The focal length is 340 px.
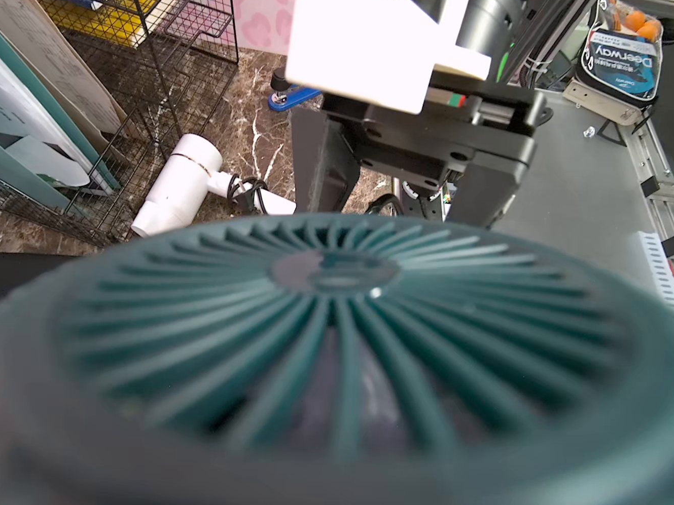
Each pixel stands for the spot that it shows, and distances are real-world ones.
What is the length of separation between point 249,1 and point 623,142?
0.810 m

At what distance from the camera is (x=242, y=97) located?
0.630 meters

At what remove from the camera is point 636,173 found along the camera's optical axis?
708mm

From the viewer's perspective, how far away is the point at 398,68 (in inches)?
3.40

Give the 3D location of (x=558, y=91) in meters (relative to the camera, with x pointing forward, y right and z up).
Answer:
(0.773, 0.484, 0.330)

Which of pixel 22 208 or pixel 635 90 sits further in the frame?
pixel 635 90

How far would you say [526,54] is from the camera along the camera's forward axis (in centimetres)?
40.6

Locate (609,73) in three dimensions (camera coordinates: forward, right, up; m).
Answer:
(0.736, 0.565, 0.347)

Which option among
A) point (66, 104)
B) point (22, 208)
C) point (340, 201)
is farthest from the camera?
point (22, 208)

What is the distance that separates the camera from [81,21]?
1.536 feet

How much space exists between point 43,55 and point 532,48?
55.0 centimetres

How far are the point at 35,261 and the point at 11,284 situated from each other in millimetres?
37

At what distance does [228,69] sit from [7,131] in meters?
0.380

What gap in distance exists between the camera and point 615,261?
0.611 metres

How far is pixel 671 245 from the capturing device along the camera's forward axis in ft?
2.085

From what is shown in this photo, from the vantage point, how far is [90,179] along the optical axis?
44.8cm

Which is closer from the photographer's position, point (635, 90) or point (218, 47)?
point (218, 47)

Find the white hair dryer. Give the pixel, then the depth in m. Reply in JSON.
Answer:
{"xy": [179, 186], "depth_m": 0.462}
